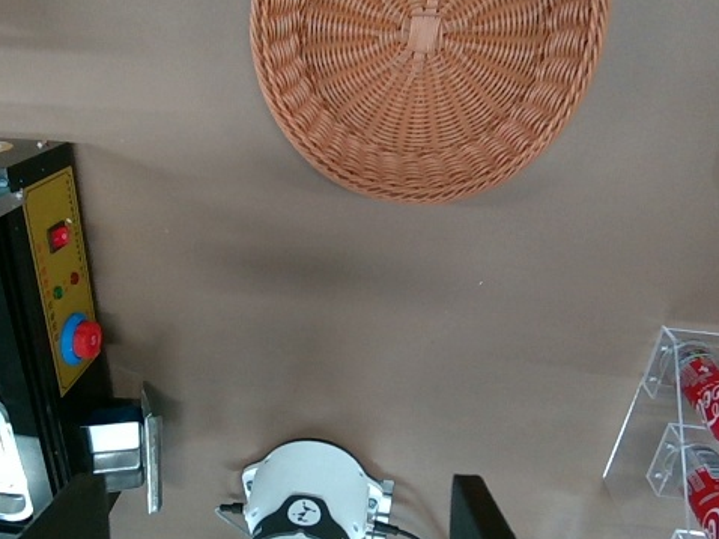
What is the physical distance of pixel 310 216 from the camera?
24.54 inches

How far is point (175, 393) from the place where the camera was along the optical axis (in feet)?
2.40

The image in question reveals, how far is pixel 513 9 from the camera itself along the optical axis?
52.3cm

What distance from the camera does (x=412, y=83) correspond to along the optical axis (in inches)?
21.66

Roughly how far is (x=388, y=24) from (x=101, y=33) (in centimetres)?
27.7

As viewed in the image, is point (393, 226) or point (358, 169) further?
point (393, 226)

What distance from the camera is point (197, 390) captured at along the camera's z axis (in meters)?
0.73

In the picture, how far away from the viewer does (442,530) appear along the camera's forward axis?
2.619 ft

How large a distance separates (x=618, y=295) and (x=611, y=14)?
0.28m

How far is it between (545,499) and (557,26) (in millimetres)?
570

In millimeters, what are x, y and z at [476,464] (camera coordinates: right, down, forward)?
(149, 251, 747)

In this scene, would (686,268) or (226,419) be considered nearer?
(686,268)

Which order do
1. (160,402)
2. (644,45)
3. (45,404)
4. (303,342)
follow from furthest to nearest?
(160,402), (303,342), (45,404), (644,45)

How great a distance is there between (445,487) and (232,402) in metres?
0.30

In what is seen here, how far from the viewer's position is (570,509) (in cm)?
76.7

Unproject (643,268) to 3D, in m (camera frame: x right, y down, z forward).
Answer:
(0.296, 0.000, 0.626)

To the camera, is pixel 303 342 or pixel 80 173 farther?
pixel 303 342

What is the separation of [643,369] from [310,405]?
39.1 centimetres

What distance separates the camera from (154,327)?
69.2 cm

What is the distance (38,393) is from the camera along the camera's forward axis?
23.04 inches

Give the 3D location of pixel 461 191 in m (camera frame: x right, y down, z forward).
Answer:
(0.092, -0.070, 0.544)

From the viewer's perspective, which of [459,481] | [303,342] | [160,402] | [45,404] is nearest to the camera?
[459,481]

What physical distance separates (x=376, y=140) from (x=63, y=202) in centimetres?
32.9
